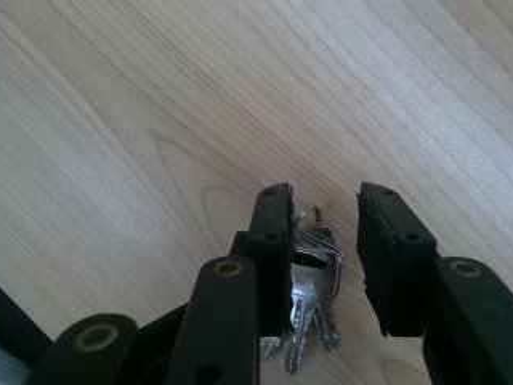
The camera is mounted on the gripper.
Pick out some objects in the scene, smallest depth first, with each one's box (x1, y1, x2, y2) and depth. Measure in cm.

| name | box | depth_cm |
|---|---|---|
| silver metal key | [285, 253, 337, 374] | 12.8 |
| silver metal key | [314, 300, 341, 353] | 13.5 |

